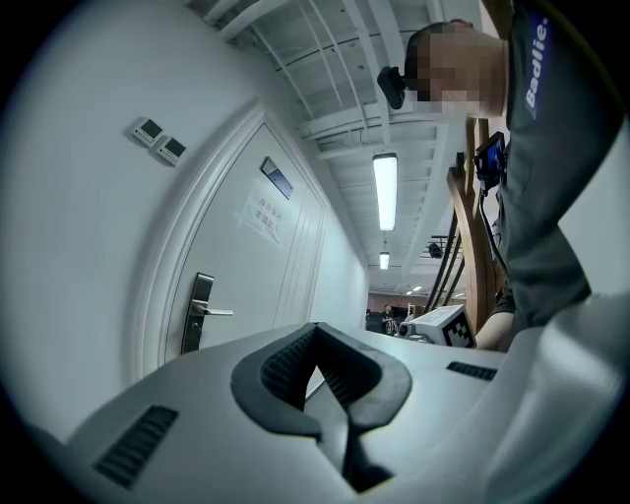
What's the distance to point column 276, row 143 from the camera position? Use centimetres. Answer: 80.0 centimetres
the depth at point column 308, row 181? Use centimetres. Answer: 116.5 centimetres
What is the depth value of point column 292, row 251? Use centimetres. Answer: 101.3 centimetres
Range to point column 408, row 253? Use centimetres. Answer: 317.0 centimetres
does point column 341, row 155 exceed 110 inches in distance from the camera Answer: no
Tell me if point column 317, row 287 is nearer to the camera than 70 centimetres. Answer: no
